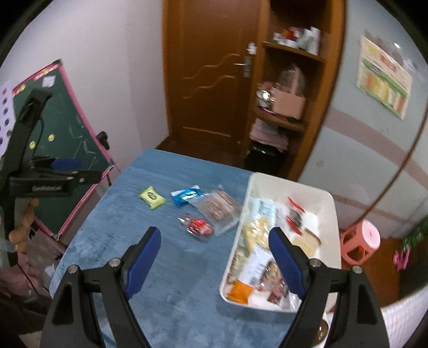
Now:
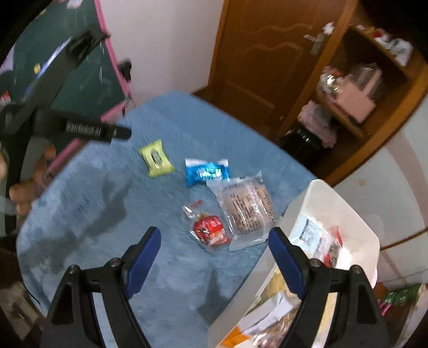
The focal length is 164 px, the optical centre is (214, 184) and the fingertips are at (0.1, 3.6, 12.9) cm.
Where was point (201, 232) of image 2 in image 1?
[193, 229]
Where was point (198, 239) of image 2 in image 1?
[194, 235]
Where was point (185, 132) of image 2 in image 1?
[165, 176]
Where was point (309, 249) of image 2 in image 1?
[270, 218]
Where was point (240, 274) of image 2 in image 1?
[228, 249]
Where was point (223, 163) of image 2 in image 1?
[195, 187]
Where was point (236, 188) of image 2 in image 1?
[207, 198]
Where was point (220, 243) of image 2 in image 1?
[208, 233]
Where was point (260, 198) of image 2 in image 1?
[224, 198]
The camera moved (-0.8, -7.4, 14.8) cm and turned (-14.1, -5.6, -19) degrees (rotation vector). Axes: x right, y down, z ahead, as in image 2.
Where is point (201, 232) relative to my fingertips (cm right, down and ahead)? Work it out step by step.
Same point in image 1: (193, 229)
Lens distortion: small
With the camera's turn undone = (193, 229) rotated by (14.1, 5.6, 19) degrees = (203, 182)
Shift in y = 182 - 232 = -50 px
Pixels from centre = 182 - 184 = -2 px
Depth = (focal length × move down - pixels from centre × move ahead) / shift = (164 × (-7.4) - (-2) × 14.8) / (-50) = (-1213.6 - (-29.6)) / (-50) = -1184 / (-50) = 23.7 cm
Right of the camera ≈ -2.0 cm
Down from the camera ≈ 7.1 cm
From the fingertips = (right, down, depth) - fingertips = (-2.0, 7.1, 23.7) - (0.1, 3.6, 12.9) = (-2.1, 3.5, 10.8) cm
Between the fingers? no
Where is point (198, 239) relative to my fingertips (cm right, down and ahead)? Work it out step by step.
Same point in image 1: (194, 235)
Lens distortion: small
With the camera's turn undone = (194, 235) rotated by (14.1, 5.6, 19) degrees = (202, 187)
Shift in y = 187 - 239 = -52 px
Pixels from centre = 187 - 184 = 3 px
Depth = (focal length × move down - pixels from centre × move ahead) / shift = (164 × (-7.4) - 3 × 14.8) / (-52) = (-1213.6 - 44.4) / (-52) = -1258 / (-52) = 24.2 cm
Right of the camera ≈ -2.4 cm
Down from the camera ≈ 8.6 cm
From the fingertips = (right, down, depth) - fingertips = (-2.4, 8.6, 24.2) - (0.1, 3.6, 12.9) = (-2.5, 5.0, 11.3) cm
Between the fingers? no
